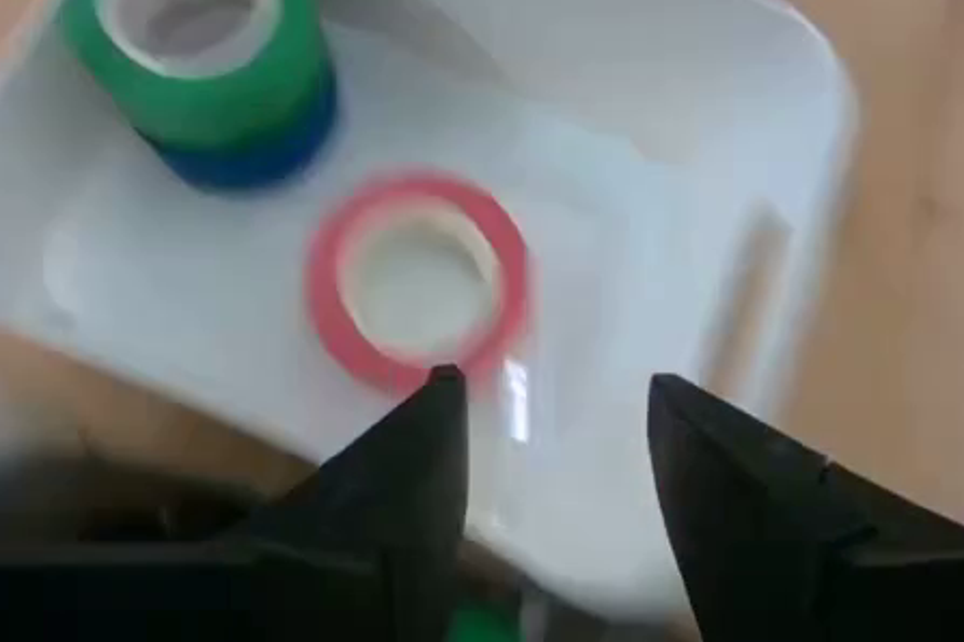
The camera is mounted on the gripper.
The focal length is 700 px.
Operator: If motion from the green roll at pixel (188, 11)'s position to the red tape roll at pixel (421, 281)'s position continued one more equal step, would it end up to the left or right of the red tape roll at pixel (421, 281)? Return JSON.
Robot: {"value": "right"}
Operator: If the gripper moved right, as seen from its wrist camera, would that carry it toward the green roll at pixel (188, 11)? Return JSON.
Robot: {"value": "no"}
